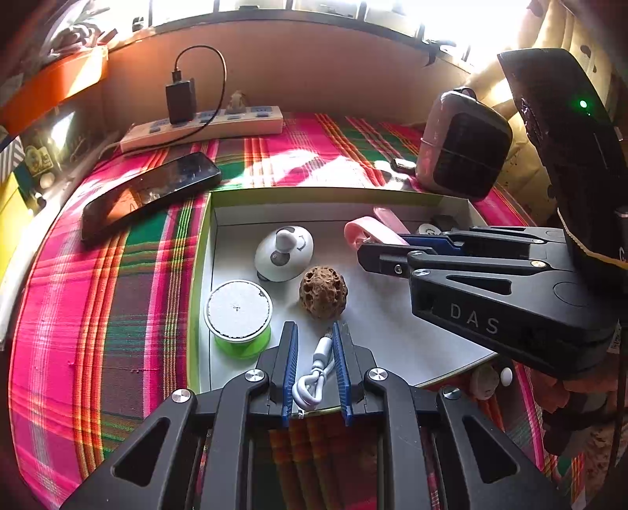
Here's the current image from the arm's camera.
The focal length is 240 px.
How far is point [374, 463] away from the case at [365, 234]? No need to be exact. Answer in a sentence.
The estimated distance from the case at [365, 234] to point [374, 463] is 0.15 meters.
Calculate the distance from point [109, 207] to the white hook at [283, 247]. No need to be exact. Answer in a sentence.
Taking depth into account, point [109, 207] and the white hook at [283, 247] are 0.19 meters apart.
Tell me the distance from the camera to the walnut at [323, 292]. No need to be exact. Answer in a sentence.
As far as I can tell, the walnut at [323, 292] is 0.13 meters from the camera.
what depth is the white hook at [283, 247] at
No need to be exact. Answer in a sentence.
From the viewpoint of this photo, the white hook at [283, 247] is 0.15 meters away.
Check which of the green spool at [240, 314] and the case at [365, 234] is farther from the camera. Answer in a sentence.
As for the green spool at [240, 314] and the case at [365, 234], the farther away is the case.
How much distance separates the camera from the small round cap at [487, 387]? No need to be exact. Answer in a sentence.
The estimated depth of the small round cap at [487, 387] from the camera is 0.12 meters.
